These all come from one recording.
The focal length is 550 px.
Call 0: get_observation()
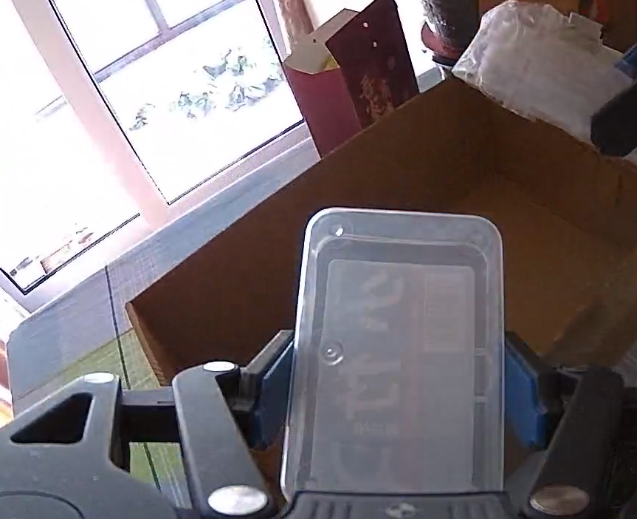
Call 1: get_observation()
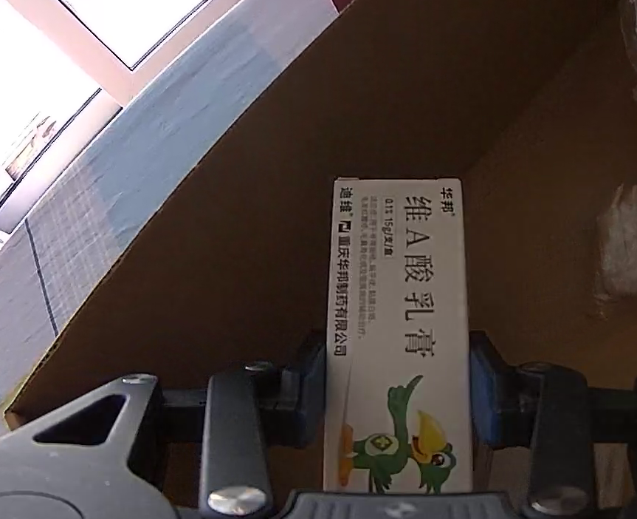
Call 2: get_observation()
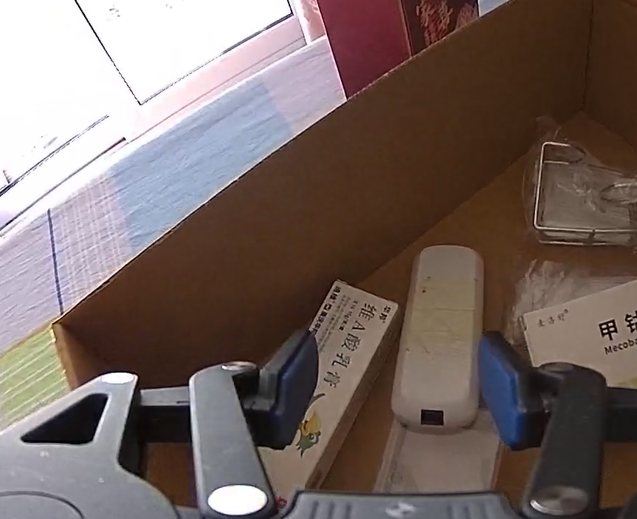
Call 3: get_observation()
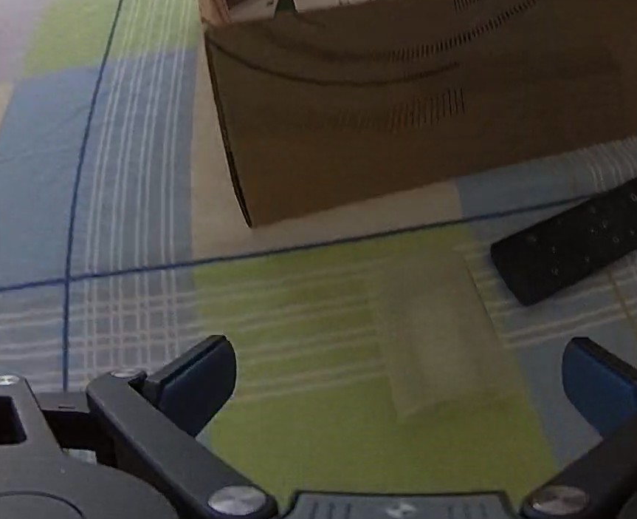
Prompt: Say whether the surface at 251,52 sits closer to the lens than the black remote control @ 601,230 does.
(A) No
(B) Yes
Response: (B)

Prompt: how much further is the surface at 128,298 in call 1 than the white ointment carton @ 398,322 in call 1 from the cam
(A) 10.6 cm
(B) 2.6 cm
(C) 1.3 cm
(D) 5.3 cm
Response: (B)

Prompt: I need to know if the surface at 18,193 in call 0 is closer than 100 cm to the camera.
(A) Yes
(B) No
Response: (B)

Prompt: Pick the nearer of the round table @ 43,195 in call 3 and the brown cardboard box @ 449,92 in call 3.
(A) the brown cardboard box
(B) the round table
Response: (A)

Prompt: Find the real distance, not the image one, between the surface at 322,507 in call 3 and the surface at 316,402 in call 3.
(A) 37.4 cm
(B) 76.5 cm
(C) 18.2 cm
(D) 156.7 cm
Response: (C)

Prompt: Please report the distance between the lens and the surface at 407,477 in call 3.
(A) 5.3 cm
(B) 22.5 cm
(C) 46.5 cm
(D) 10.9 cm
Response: (B)

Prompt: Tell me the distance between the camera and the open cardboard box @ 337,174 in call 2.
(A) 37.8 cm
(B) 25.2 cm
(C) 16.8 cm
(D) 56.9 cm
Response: (B)

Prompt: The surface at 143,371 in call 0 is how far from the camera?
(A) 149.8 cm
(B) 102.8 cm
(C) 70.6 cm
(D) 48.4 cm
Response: (D)

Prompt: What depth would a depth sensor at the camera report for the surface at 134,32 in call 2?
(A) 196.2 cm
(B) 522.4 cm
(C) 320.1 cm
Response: (A)

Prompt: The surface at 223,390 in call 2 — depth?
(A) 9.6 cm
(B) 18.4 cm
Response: (A)

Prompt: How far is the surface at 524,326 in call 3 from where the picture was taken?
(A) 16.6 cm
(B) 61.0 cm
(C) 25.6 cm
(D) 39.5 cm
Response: (C)

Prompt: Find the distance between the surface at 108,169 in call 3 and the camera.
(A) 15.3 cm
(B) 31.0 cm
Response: (B)

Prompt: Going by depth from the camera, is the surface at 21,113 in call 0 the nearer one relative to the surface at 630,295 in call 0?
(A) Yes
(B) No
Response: (B)

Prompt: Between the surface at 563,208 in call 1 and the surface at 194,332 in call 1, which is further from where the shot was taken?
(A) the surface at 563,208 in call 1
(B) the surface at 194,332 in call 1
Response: (A)

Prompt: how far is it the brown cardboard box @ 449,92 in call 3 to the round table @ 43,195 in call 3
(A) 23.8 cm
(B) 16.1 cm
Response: (A)

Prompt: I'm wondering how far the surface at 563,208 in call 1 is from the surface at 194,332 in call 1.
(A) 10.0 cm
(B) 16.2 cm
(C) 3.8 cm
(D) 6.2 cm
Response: (B)

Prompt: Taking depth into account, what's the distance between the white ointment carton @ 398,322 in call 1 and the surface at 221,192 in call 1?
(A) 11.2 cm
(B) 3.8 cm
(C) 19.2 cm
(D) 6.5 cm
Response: (D)

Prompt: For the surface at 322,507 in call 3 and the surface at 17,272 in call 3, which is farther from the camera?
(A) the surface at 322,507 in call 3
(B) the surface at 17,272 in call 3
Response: (B)

